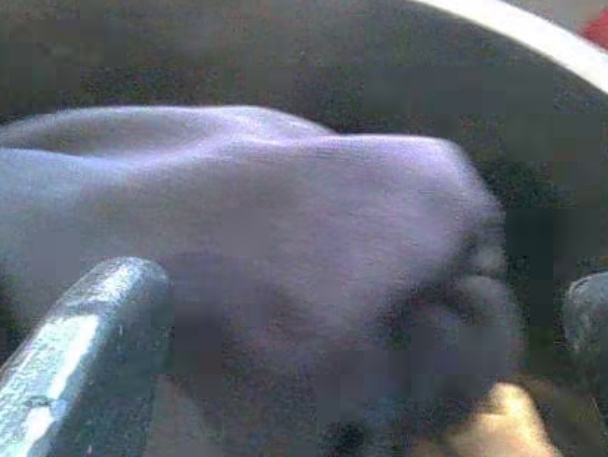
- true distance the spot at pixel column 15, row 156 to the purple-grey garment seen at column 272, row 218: 67 mm
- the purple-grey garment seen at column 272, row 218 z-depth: 115 mm
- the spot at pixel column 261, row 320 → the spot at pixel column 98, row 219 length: 41 mm
